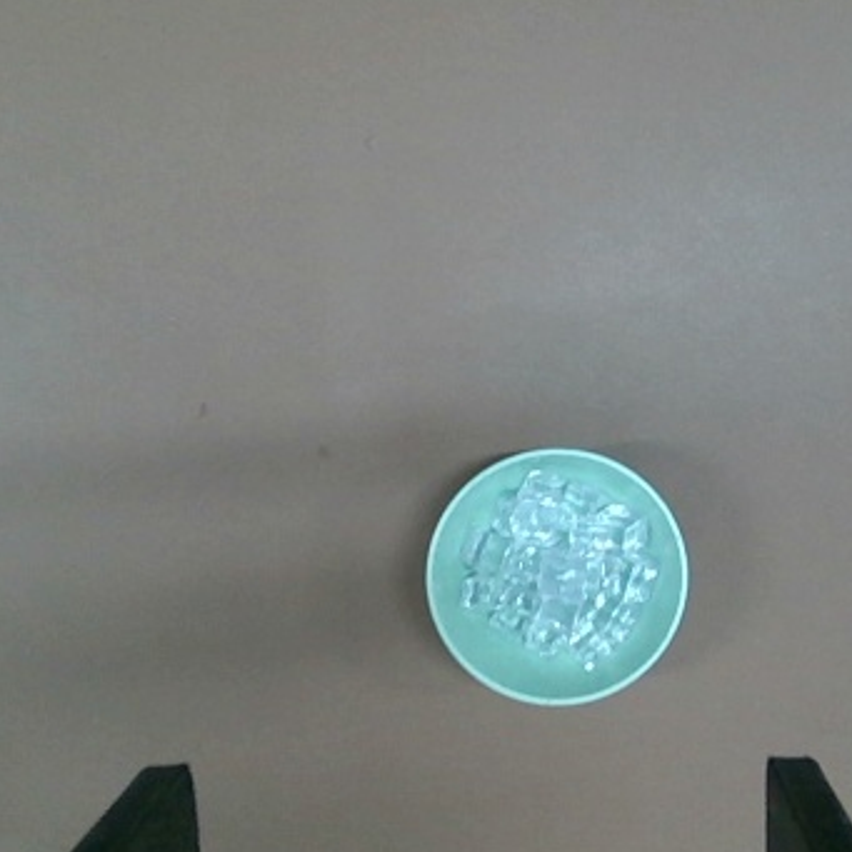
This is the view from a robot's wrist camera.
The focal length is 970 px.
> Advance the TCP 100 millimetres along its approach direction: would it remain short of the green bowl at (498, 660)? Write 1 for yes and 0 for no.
1
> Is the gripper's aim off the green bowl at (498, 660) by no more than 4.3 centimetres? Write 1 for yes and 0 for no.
0
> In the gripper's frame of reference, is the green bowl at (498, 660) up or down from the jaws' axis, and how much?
105 millimetres down
